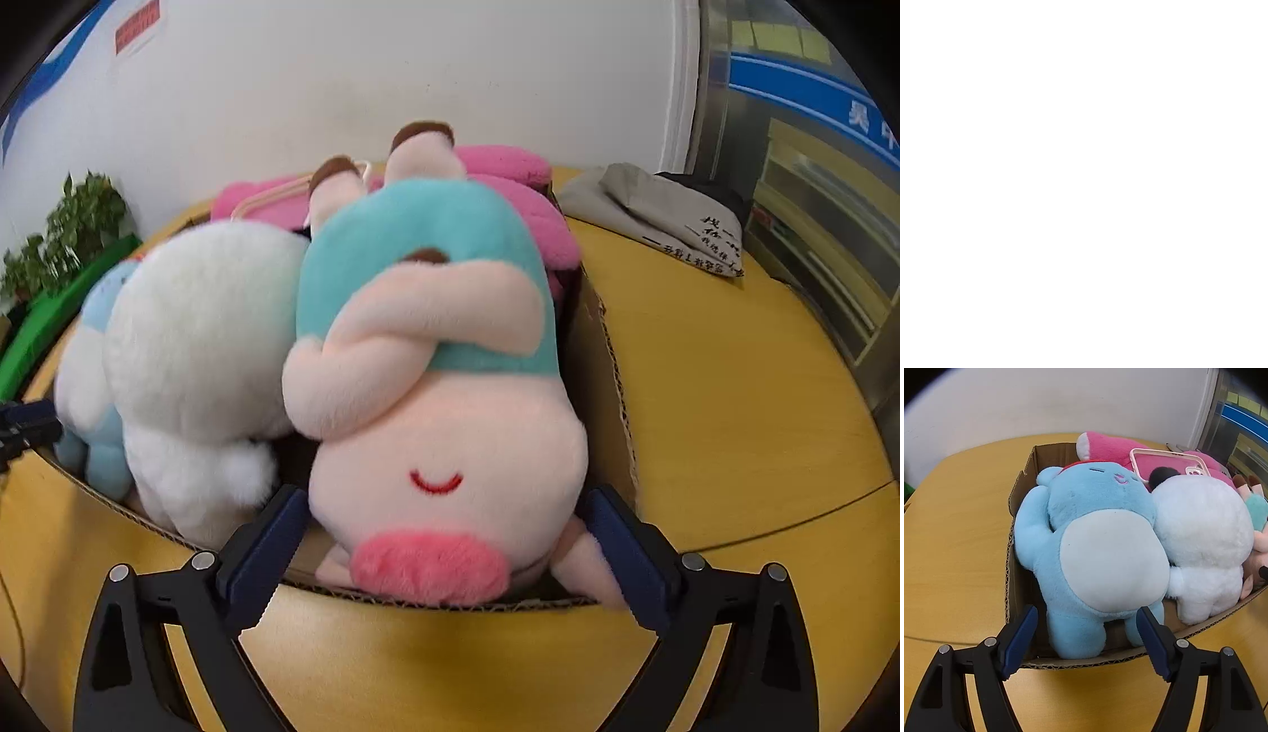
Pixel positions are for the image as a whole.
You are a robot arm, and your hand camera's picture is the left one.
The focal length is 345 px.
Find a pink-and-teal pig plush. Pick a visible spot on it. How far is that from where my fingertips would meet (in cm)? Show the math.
Where the fingertips would meet: pixel (447, 479), depth: about 12.9 cm
Pink-and-teal pig plush: pixel (444, 394), depth: about 9.2 cm
Ahead = object depth - fingertip depth = 9.2 - 12.9 = -3.7 cm
Right of the fingertips: about -0.1 cm
Down from the fingertips: about -3.4 cm
Straight-line distance = sqrt(ahead^2 + right^2 + down^2) = sqrt((-3.7)^2 + (-0.1)^2 + (-3.4)^2) = 5.0 cm
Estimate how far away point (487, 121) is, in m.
0.562
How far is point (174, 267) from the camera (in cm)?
11.3
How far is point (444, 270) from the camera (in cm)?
9.0
